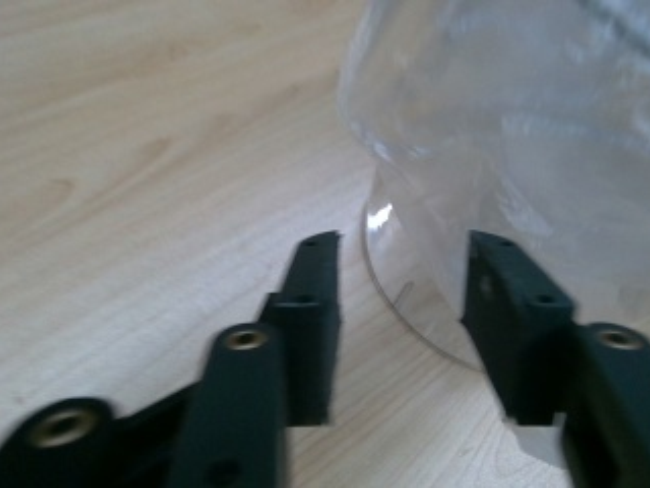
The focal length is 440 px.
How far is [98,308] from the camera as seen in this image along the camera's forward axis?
7.59 inches

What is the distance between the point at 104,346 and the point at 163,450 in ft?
0.456

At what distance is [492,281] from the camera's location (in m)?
0.087

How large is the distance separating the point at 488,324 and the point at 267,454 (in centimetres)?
5.5

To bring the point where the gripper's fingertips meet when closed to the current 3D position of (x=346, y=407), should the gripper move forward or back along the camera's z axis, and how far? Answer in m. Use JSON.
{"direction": "forward", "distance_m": 0.073}

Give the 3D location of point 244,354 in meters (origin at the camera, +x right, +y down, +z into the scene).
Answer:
(-0.012, 0.017, 0.067)

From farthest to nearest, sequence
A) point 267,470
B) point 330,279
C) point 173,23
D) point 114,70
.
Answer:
point 173,23
point 114,70
point 330,279
point 267,470

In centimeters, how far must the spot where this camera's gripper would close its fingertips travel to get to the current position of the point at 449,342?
10.8

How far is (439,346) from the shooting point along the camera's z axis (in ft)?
0.666

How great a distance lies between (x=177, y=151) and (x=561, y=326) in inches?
8.32

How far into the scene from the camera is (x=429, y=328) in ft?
0.677

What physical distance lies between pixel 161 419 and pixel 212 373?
0.011 metres

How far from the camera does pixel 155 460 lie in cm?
6.3

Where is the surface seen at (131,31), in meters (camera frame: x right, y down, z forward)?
(-0.116, -0.127, 0.273)

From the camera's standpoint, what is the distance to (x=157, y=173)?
0.228 m

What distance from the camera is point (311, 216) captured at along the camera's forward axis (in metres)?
0.228

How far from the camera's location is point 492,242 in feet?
0.327

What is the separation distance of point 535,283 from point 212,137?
0.667ft

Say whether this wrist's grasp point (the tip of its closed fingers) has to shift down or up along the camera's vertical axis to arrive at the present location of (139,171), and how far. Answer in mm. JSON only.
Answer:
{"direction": "up", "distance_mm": 44}

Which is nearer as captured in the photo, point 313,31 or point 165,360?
point 165,360

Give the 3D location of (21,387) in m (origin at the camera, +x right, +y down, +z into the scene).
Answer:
(-0.114, 0.054, 0.175)

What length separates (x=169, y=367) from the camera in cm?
18.5

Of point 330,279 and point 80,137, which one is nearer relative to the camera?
point 330,279

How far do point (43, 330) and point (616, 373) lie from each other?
0.201 metres

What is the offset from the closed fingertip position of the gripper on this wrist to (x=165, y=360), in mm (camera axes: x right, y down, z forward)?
(-84, 40, 74)

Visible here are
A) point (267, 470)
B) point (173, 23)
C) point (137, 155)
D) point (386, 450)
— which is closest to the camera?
point (267, 470)
